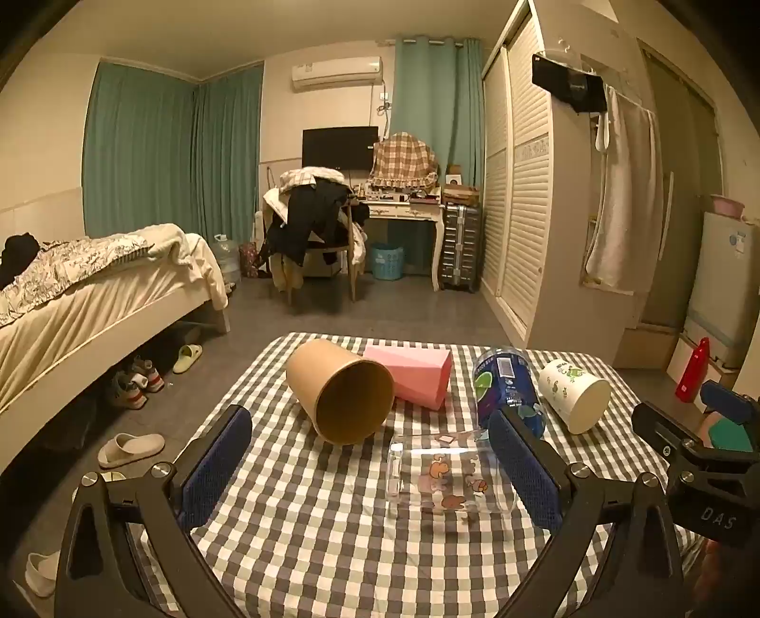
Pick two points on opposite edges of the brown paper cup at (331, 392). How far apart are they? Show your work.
Physical size: about 11.2 cm
Edges: (285, 372), (386, 416)
Apparent size = sqrt((386 - 285)^2 + (416 - 372)^2) = 110 px
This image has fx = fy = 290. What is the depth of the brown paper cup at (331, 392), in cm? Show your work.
Distance = focal length * physical size / apparent size = 290 * 11.2 / 110 = 29.5 cm
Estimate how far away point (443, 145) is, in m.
2.242
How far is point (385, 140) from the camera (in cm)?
228.1
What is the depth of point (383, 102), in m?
2.182
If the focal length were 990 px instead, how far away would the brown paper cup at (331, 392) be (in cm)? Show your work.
Distance = focal length * physical size / apparent size = 990 * 11.2 / 110 = 100.8 cm
